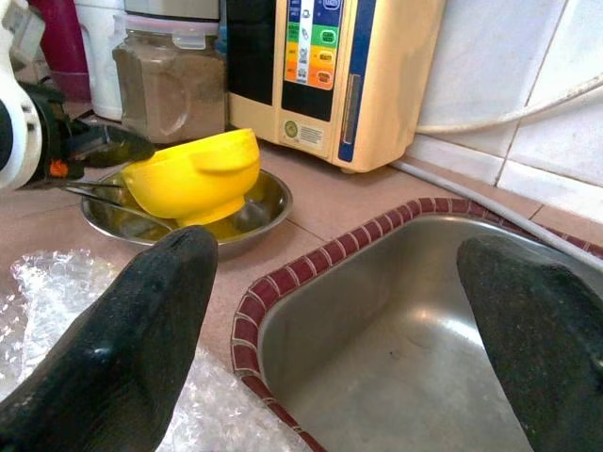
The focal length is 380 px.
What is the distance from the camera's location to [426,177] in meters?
0.45

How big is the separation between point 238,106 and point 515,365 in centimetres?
46.2

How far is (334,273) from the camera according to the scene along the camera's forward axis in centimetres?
30.9

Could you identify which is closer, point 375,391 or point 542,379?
point 542,379

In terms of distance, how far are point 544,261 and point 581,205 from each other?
417mm

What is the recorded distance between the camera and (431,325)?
0.44 metres

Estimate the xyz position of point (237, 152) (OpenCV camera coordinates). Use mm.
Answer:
(-44, -48, 265)

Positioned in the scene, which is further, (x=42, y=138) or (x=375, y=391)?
(x=375, y=391)

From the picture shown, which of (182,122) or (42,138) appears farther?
(182,122)

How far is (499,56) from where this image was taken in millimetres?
420

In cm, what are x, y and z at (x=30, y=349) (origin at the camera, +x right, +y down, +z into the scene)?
(-11.0, 5.3, 15.5)

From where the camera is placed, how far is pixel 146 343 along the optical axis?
0.197ft

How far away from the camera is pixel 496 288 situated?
8.4 centimetres

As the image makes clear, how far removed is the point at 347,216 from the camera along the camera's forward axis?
0.36m

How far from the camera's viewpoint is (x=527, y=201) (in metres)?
0.43

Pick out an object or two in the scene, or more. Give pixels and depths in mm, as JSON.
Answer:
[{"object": "bowl", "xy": [193, 178], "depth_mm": 257}]

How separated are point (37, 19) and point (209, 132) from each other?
0.853 feet

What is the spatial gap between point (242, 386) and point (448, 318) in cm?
35.8
